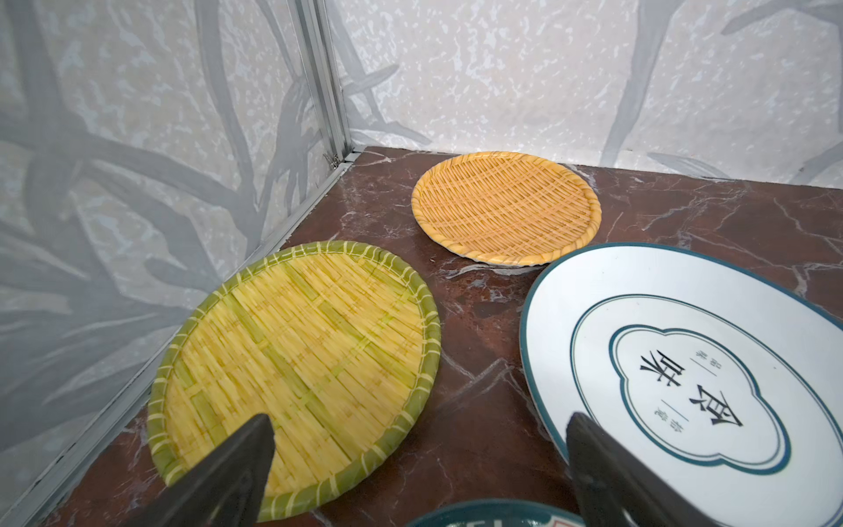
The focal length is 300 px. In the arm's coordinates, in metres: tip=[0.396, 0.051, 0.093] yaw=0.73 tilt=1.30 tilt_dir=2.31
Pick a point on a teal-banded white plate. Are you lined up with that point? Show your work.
Teal-banded white plate: pixel (665, 343)
Where the gripper would land if lowered vertically: (427, 495)
Gap right in the picture ≈ 0.161 m
Gap up in the picture ≈ 0.075 m
Picture right, in the arm's axes = (cos(yaw), sin(yaw)) = (cos(0.73), sin(0.73)) = (0.745, 0.667)
Picture up, in the arm's axes = (-sin(yaw), cos(yaw)) = (-0.667, 0.745)
Move = gap right × picture right + gap up × picture up = 0.161 × (0.745, 0.667) + 0.075 × (-0.667, 0.745) = (0.070, 0.163) m
Target = tip + move = (0.396, 0.051) + (0.070, 0.163) = (0.466, 0.214) m
Length of the move = √(0.070² + 0.163²) = 0.177 m
Lined up (within 0.02 m)? 0.177 ≥ 0.02, so no
